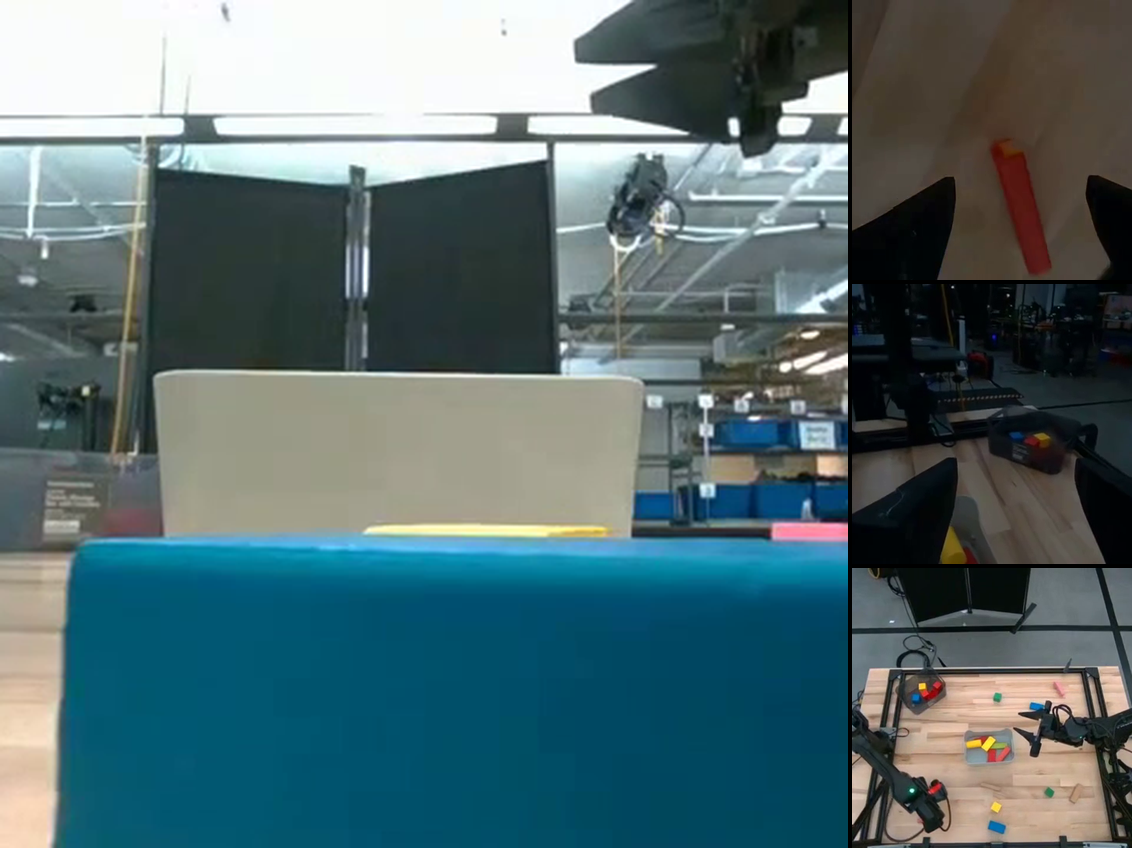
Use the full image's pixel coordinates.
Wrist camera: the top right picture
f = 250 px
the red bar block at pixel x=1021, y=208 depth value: 12.3 cm
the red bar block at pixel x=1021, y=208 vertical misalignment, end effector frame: Down: 1.7 cm
